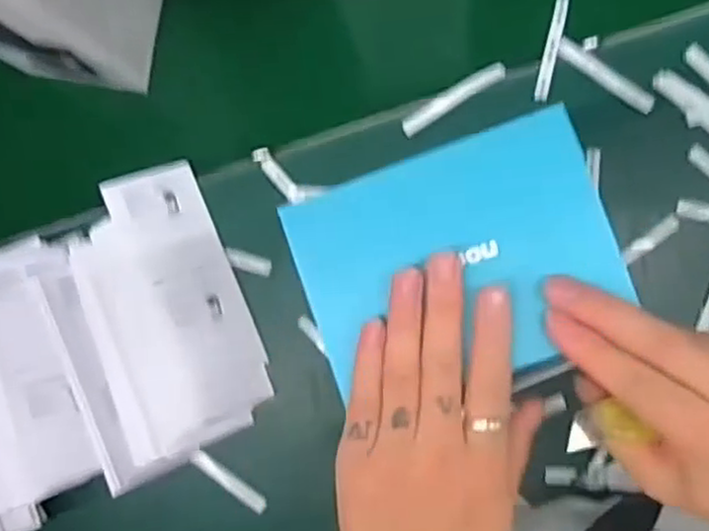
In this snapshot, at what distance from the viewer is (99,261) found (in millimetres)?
573

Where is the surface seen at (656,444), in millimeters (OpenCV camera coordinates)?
(138, 82, 332)

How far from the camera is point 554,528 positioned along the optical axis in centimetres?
43.9

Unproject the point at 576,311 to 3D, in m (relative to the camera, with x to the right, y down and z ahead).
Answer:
(0.100, 0.021, 0.326)

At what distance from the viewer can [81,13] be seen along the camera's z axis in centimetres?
49.9

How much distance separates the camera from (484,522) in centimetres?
33.3

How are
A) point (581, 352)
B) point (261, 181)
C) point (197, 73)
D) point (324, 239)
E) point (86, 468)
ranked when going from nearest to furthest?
point (581, 352)
point (324, 239)
point (86, 468)
point (261, 181)
point (197, 73)

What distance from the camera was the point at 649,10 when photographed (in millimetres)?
760

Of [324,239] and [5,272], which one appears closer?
[324,239]

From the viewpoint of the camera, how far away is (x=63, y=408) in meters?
0.553

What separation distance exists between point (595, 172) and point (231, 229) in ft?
0.981

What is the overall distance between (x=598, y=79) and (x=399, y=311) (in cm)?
33.1

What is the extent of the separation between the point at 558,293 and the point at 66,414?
0.398 m

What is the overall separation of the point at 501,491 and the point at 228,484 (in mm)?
316

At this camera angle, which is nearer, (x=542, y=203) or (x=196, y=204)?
(x=542, y=203)

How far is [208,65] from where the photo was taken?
2.484ft

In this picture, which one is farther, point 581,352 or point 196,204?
point 196,204

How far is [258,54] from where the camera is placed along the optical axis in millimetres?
765

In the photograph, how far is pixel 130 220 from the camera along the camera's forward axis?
1.879ft

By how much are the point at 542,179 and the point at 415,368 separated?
108 millimetres

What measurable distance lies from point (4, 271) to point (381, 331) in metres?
0.358

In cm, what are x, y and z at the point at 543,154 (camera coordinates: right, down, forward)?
(9.0, -5.3, 34.4)

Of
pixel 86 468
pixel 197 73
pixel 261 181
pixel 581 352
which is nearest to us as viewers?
pixel 581 352
